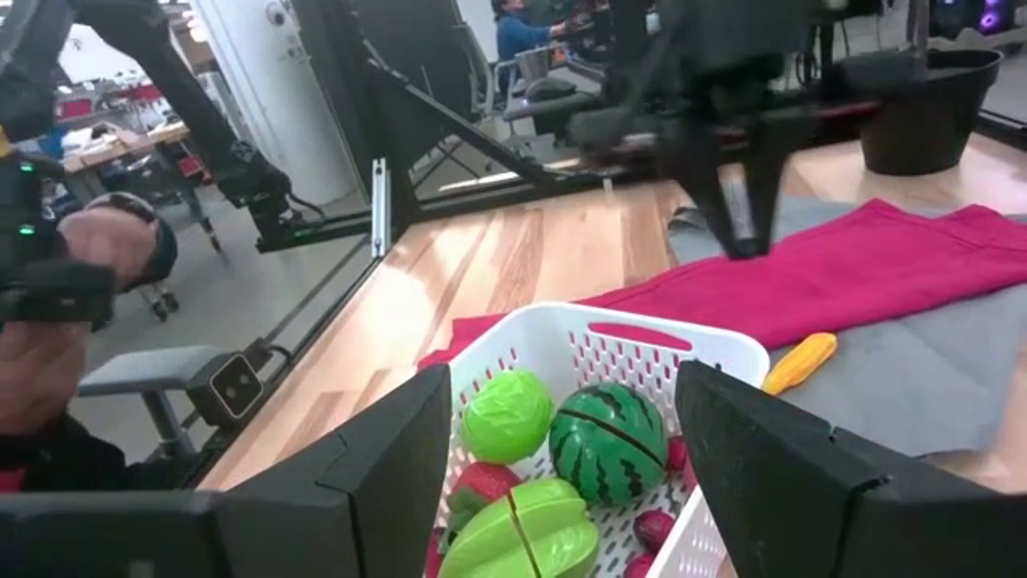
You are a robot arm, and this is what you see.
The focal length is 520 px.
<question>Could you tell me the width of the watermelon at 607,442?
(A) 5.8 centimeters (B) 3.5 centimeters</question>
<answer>(A)</answer>
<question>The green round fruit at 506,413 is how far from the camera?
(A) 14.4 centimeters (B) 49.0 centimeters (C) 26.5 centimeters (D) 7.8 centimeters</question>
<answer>(C)</answer>
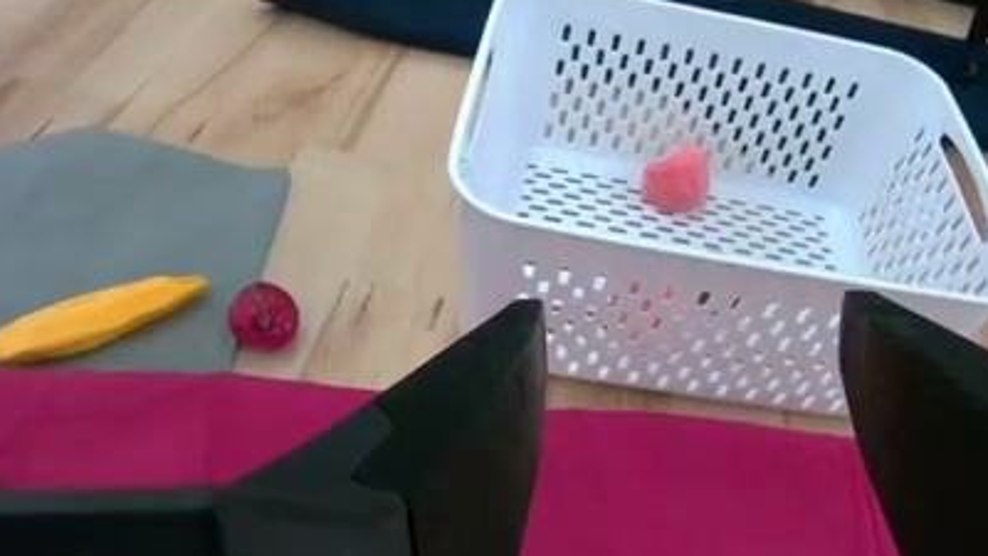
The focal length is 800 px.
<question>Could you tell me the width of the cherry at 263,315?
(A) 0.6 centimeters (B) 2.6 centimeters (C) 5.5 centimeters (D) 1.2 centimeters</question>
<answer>(B)</answer>
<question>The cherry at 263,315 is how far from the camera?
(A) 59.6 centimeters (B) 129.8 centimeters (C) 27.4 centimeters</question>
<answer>(C)</answer>
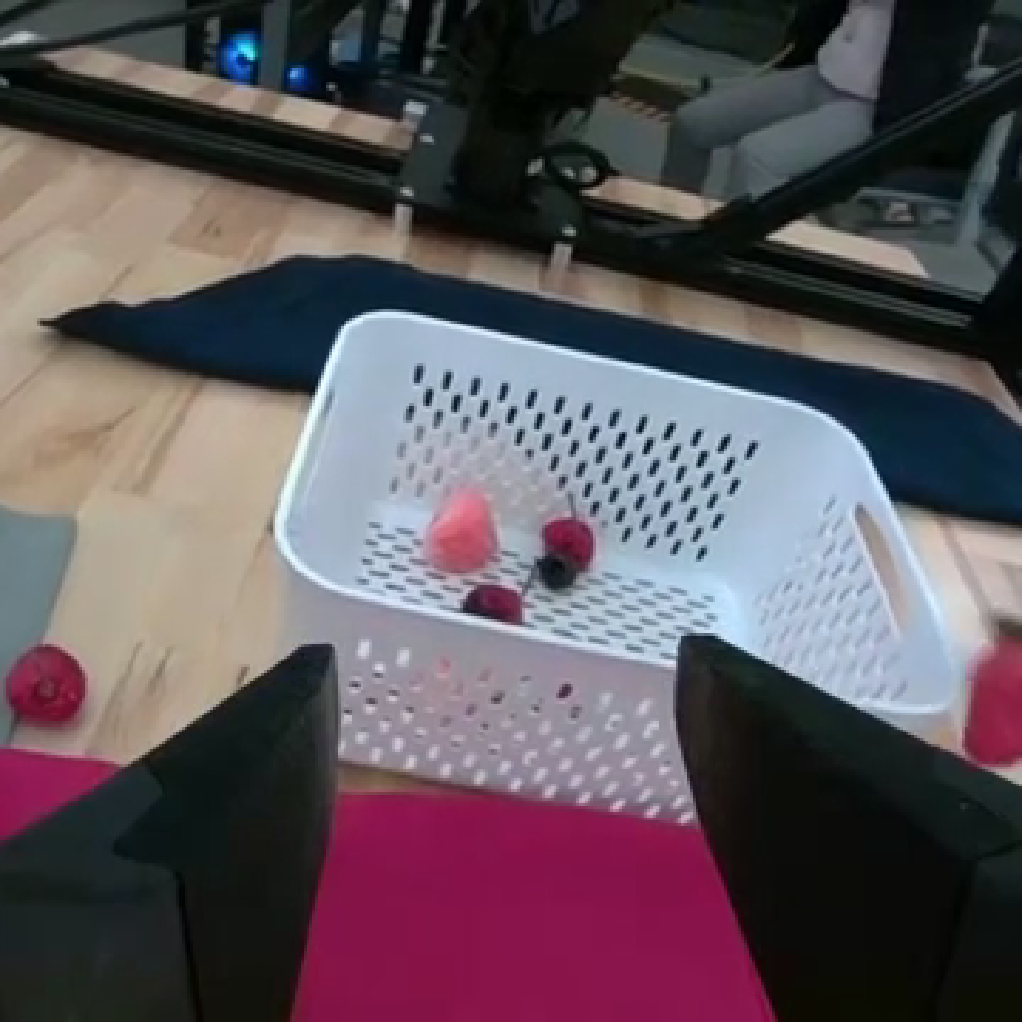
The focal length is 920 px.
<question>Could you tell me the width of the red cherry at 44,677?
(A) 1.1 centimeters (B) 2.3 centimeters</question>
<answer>(B)</answer>
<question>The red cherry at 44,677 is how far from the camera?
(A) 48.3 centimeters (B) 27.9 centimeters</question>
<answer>(B)</answer>
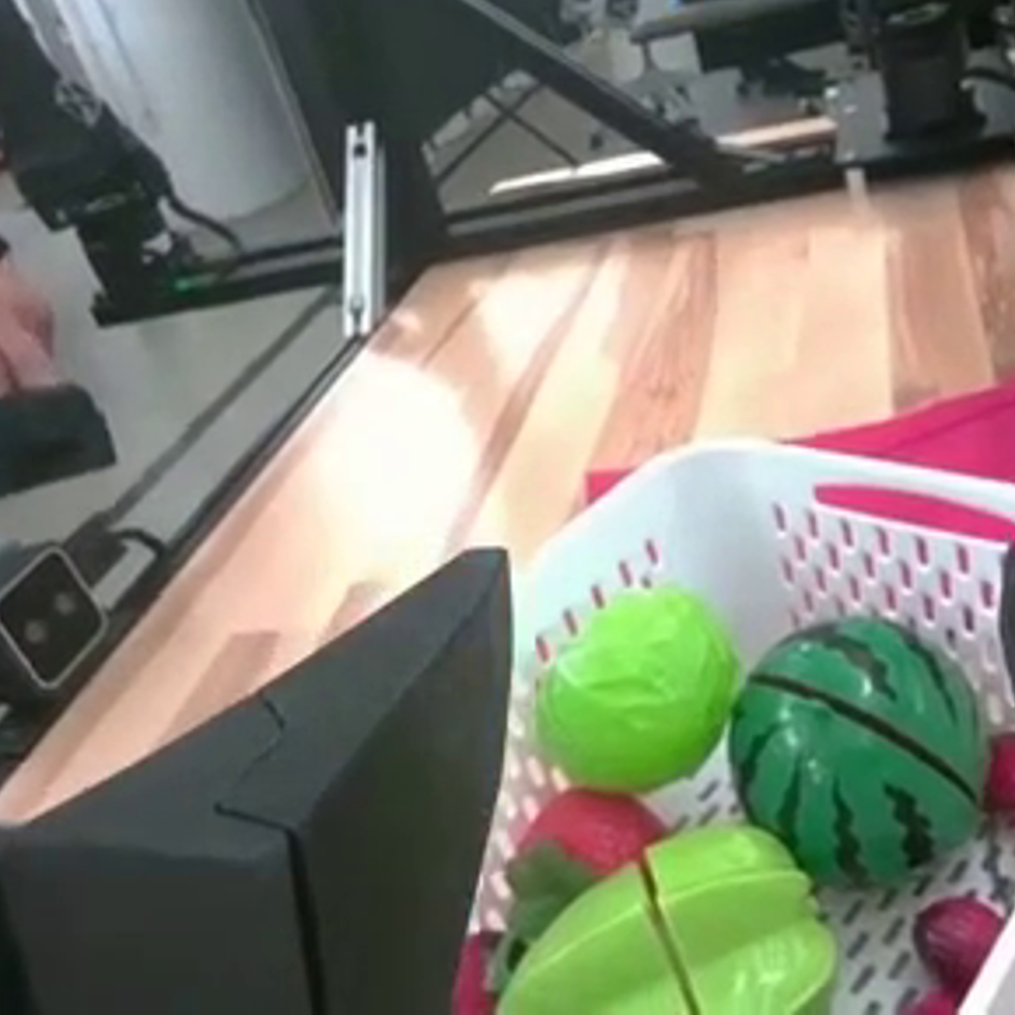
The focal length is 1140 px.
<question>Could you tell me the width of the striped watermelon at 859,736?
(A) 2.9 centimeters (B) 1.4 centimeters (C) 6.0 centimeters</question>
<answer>(C)</answer>
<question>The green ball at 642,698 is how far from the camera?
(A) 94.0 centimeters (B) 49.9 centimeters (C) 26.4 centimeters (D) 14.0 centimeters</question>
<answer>(C)</answer>
